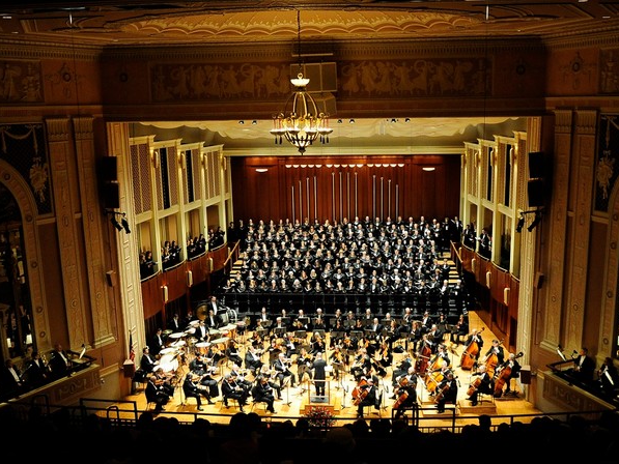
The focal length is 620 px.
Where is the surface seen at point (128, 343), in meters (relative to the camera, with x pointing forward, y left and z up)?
(12.82, 3.71, -2.28)

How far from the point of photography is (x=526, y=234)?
1220 cm

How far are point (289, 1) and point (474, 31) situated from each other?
15.1 ft

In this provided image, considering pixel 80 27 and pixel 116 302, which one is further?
pixel 116 302

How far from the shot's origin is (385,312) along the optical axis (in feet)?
54.3

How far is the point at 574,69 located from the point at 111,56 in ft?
27.5

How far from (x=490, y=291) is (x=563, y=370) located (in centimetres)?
524

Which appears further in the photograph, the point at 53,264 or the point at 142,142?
the point at 142,142

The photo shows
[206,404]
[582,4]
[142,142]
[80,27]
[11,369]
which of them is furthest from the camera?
[142,142]

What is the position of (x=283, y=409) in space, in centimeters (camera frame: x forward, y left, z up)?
(1184, 49, -338)

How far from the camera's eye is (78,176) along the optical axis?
11678 mm

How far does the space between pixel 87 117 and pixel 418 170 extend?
14.1 metres

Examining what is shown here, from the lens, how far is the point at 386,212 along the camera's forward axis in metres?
23.9

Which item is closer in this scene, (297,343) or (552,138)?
(552,138)

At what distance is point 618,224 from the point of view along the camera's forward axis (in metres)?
9.94

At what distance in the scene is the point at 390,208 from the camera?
78.2 ft

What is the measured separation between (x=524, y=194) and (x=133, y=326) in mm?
8965

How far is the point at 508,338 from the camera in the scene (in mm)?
14446

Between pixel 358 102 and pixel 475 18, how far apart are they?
324 cm

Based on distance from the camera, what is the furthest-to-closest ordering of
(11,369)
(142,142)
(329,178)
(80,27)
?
(329,178)
(142,142)
(11,369)
(80,27)

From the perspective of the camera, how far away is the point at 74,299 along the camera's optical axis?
464 inches

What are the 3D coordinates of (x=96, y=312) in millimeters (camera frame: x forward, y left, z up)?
(12190, 4127, -1561)

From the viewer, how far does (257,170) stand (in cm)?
2356
